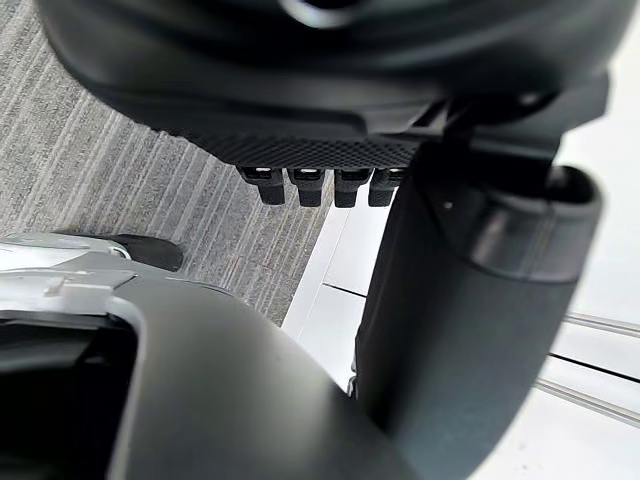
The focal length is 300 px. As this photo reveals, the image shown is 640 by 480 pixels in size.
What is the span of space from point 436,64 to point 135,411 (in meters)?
0.066

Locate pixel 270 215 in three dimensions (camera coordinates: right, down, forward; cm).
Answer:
(-13.3, -8.0, 62.6)

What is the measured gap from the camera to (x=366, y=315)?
0.060m

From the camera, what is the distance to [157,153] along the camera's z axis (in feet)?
1.697

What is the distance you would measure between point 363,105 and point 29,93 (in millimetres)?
631

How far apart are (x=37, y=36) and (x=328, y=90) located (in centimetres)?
65.1

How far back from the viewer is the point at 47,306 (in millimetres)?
63

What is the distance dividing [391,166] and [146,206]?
552 mm

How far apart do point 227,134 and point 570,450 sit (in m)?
0.331

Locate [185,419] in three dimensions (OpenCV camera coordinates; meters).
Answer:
(-0.022, 0.025, 0.044)

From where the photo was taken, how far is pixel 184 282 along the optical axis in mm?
81

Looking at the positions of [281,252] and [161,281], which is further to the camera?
[281,252]

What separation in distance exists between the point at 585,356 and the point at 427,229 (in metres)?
0.299

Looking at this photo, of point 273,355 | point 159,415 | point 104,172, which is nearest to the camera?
point 159,415

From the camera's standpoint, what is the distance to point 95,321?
0.210ft

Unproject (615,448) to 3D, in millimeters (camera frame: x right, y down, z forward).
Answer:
(212, 147, 215)

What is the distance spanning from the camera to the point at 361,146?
7.4cm

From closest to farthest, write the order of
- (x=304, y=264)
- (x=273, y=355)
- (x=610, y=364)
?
(x=273, y=355), (x=610, y=364), (x=304, y=264)

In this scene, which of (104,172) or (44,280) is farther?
(104,172)

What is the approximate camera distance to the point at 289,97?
0.050 m

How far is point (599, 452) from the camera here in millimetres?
221

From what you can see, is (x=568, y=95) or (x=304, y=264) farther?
(x=304, y=264)

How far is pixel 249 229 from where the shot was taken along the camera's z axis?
607 mm
